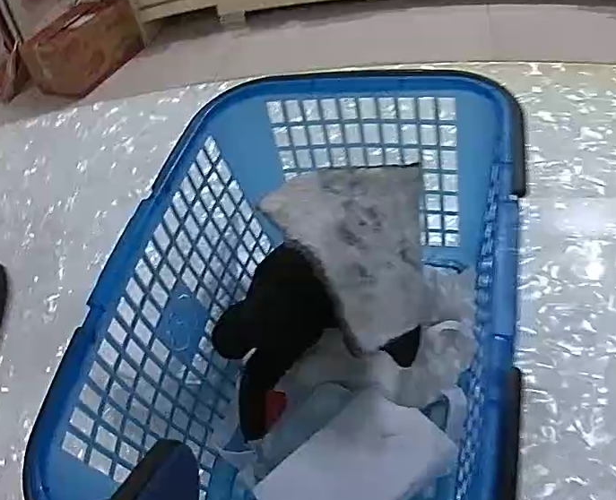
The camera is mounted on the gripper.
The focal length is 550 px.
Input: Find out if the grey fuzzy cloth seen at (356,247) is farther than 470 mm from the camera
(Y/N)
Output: N
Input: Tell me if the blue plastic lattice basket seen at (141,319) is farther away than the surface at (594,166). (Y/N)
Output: N
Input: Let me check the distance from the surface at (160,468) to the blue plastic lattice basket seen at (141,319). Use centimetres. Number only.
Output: 16.7
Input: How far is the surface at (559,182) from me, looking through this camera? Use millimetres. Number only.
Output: 385
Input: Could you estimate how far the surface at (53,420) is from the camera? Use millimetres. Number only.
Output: 197
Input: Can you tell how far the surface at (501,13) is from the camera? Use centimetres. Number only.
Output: 142.5
